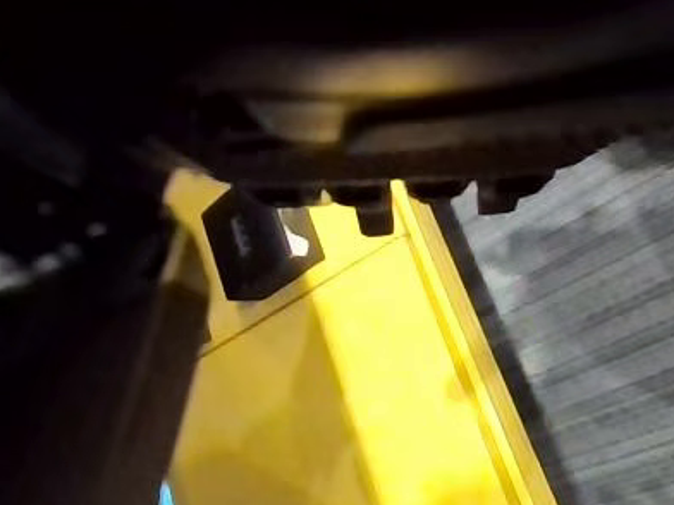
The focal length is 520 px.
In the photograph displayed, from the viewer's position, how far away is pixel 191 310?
0.055m

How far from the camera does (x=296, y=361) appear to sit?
0.580 m

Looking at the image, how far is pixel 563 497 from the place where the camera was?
0.619 metres

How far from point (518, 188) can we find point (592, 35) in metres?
0.055

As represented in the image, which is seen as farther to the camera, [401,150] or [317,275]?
[317,275]

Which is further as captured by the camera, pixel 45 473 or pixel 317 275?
pixel 317 275

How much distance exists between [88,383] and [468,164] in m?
0.044

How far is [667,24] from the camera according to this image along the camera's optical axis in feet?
0.148

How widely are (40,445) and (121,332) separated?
0.036 ft

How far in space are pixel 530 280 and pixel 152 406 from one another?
67.1 cm

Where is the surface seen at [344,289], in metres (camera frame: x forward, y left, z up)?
(0.547, -0.009, -0.040)

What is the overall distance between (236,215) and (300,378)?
0.634 ft

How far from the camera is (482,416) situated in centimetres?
46.0

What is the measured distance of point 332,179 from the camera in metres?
0.063

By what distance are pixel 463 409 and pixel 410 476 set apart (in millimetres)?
90

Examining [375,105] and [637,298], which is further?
[637,298]

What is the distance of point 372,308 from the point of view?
52.8cm

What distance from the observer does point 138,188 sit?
52 millimetres

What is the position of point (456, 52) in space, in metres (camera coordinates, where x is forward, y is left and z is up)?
(0.045, -0.010, 0.017)

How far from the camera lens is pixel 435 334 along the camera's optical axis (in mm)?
488

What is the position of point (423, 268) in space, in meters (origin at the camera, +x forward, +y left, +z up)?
(0.497, -0.084, -0.017)
